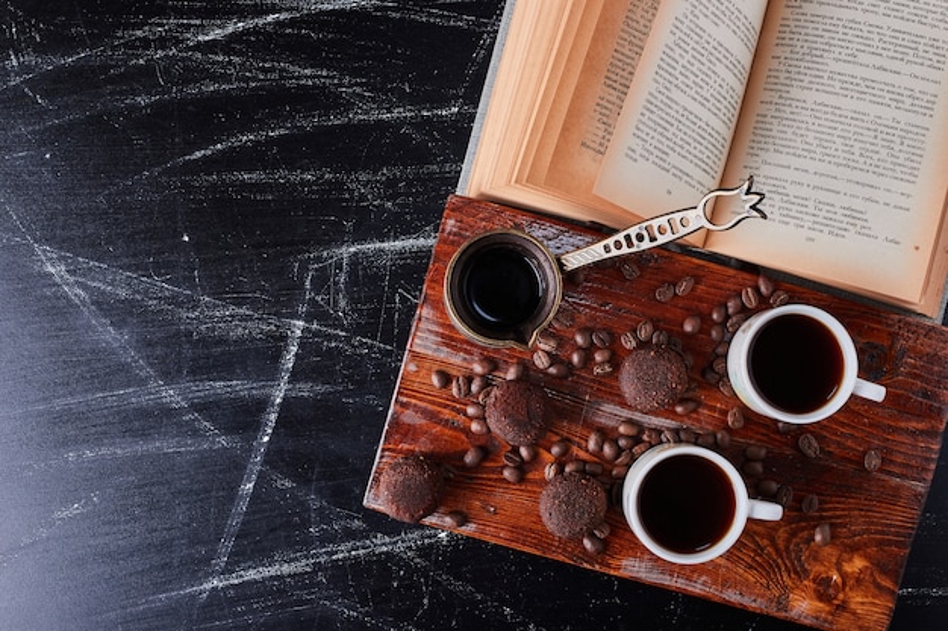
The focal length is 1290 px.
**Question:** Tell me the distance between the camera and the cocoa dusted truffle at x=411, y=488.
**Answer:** 26.5 in.

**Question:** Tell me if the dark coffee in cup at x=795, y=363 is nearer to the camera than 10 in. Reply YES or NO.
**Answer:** NO.

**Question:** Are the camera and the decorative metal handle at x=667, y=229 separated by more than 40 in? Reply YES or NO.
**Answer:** NO.

